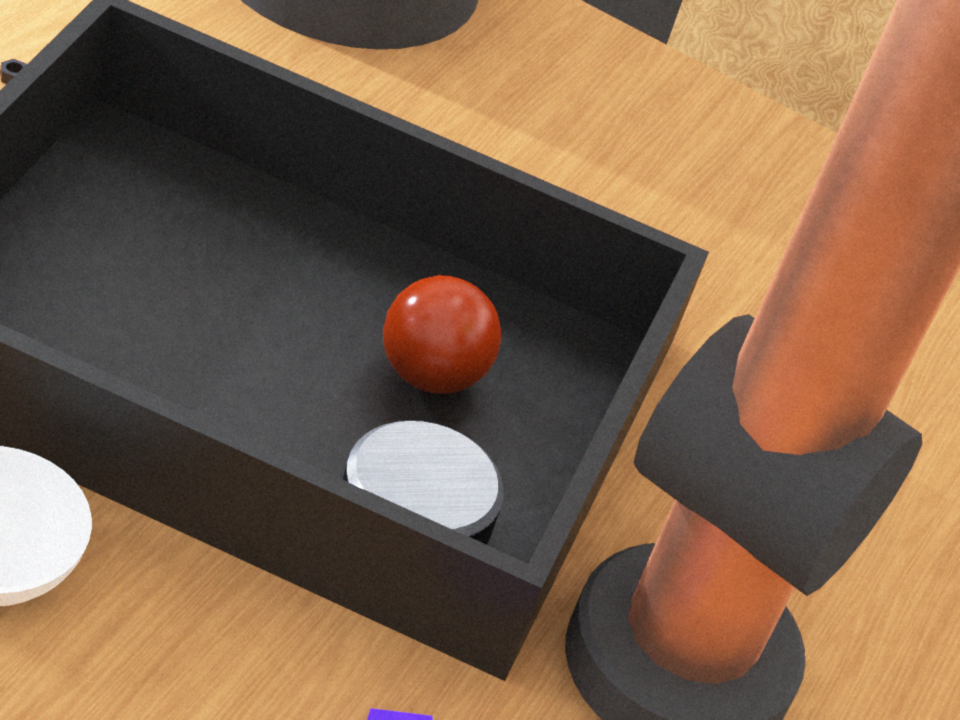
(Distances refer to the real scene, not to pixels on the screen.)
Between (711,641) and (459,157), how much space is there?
36.1 cm

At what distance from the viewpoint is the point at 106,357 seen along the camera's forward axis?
123.7cm

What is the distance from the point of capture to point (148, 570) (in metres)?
1.14

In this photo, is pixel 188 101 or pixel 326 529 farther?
pixel 188 101

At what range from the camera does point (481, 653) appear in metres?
1.14

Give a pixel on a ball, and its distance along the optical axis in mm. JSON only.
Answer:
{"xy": [442, 334], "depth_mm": 1231}

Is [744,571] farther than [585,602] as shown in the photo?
No

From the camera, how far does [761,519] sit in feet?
3.36

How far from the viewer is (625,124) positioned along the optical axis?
151.3 cm

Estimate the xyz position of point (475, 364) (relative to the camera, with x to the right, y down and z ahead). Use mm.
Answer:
(-2, 2, 1243)

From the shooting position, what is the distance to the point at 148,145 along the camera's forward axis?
54.13 inches

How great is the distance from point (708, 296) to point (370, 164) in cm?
23.0

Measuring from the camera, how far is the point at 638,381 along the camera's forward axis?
3.992 ft

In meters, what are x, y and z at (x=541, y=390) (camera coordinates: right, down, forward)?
(0.036, 0.018, 1.300)

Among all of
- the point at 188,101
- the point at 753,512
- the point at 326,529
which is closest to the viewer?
the point at 753,512

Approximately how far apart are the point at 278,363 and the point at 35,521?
189 millimetres

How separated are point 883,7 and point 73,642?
1264 mm

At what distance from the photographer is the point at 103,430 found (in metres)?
1.14
